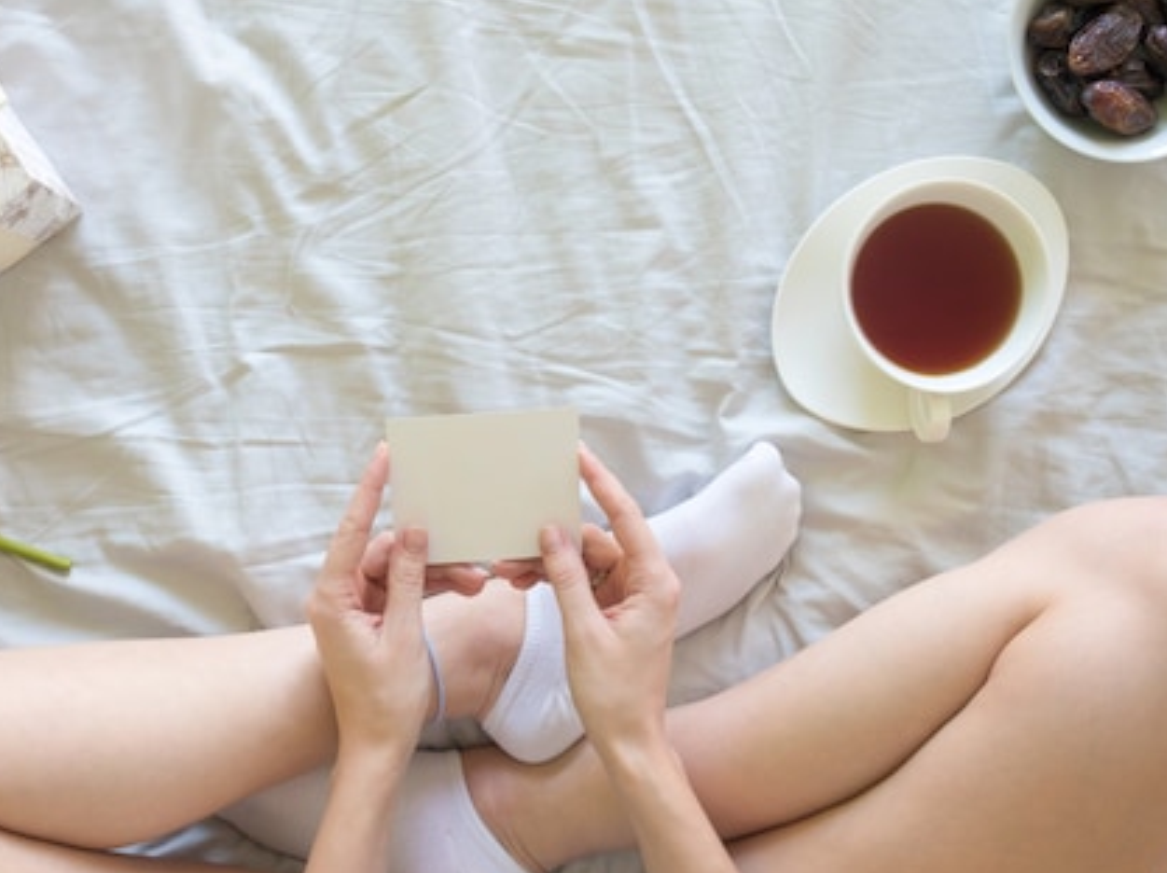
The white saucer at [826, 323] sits 36 in from the camera.
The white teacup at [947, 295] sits 35 in from the camera.
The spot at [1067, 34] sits 35 in from the camera.
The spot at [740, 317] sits 36 in from the camera.
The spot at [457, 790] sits 35 in from the camera.
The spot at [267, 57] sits 37 in from the camera.
